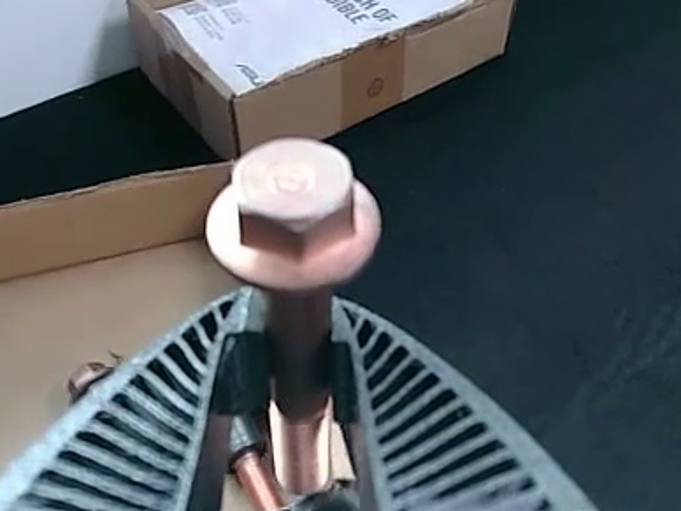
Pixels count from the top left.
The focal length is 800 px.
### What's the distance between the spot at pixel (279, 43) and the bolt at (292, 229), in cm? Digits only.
34.9

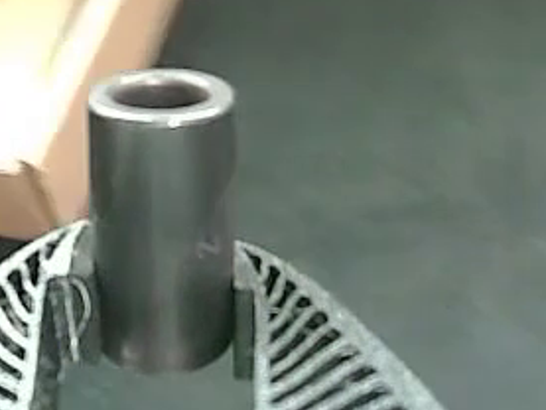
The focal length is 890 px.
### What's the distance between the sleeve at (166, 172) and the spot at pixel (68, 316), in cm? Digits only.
2.5

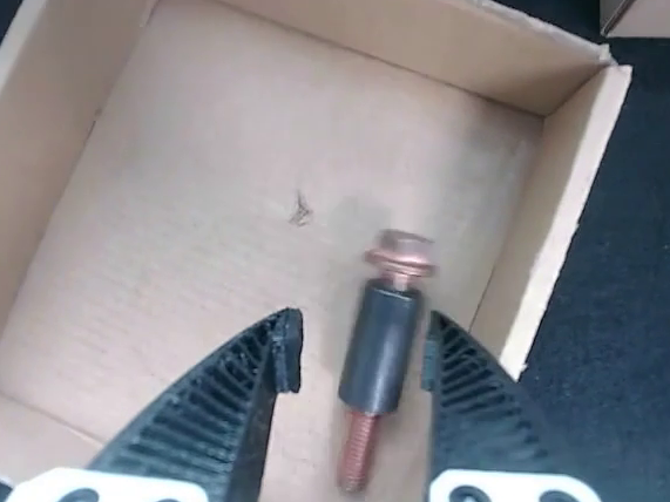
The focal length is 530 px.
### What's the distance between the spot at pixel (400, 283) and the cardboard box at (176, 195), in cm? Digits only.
8.2

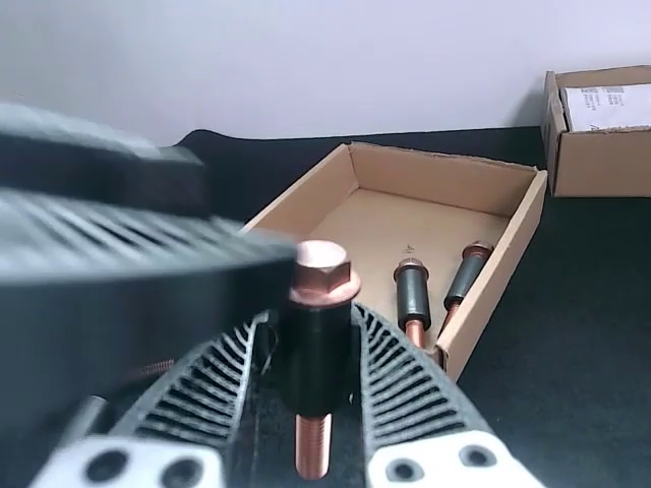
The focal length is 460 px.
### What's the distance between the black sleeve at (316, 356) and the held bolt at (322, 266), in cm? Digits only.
2.5

